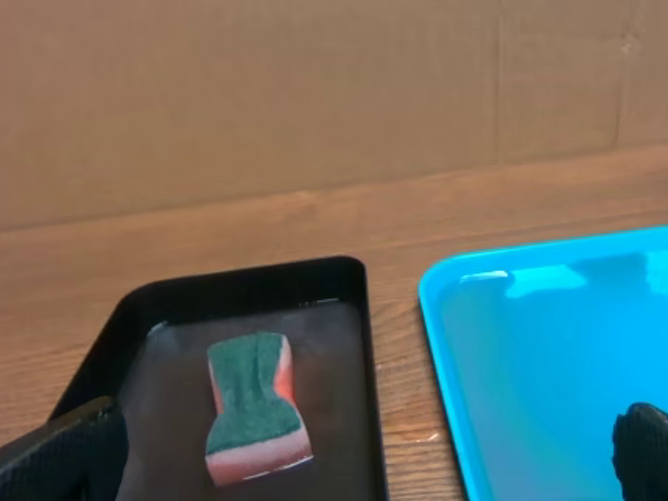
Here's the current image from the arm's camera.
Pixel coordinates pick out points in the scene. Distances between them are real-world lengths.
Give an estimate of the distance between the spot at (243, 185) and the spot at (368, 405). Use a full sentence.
As the crow flies, the spot at (243, 185) to the spot at (368, 405) is 38.9 cm.

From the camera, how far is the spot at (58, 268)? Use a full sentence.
The camera sees the spot at (58, 268) at a depth of 55.3 cm.

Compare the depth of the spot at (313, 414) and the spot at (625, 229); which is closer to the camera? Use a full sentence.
Of the spot at (313, 414) and the spot at (625, 229), nearest the camera position is the spot at (313, 414).

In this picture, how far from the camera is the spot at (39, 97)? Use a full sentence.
In camera coordinates, the spot at (39, 97) has a depth of 58.9 cm.

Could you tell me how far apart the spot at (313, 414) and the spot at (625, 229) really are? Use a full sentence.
The Euclidean distance from the spot at (313, 414) to the spot at (625, 229) measures 32.1 cm.

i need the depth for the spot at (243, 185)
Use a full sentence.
The distance from the camera to the spot at (243, 185) is 63.2 cm.

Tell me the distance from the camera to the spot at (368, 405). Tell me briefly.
The spot at (368, 405) sits 31.0 cm from the camera.

